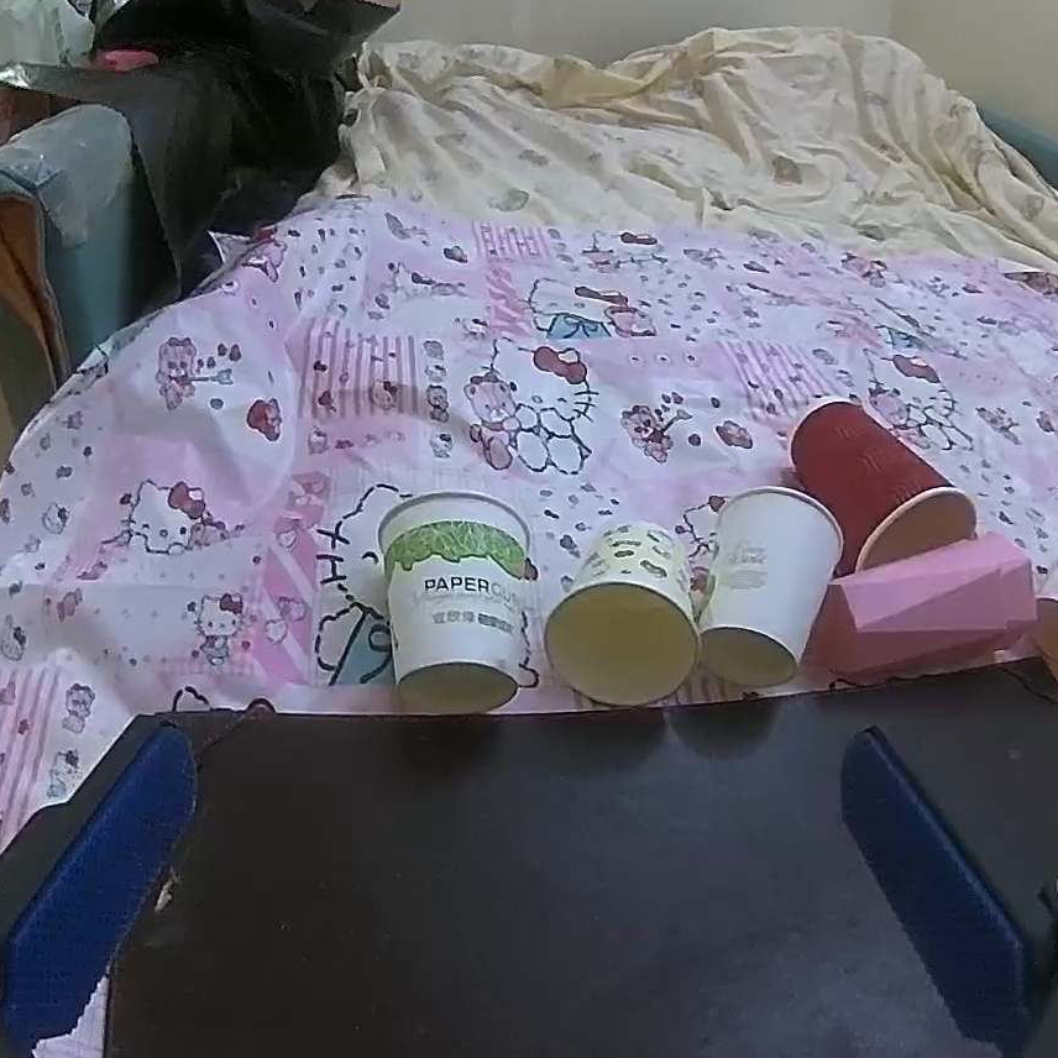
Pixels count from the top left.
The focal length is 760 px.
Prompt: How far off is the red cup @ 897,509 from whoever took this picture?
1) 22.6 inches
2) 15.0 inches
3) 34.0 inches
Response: 2)

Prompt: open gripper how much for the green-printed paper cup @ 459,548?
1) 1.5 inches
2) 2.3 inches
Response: 2)

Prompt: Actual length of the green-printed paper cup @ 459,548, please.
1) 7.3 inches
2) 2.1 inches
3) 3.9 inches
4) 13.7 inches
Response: 3)

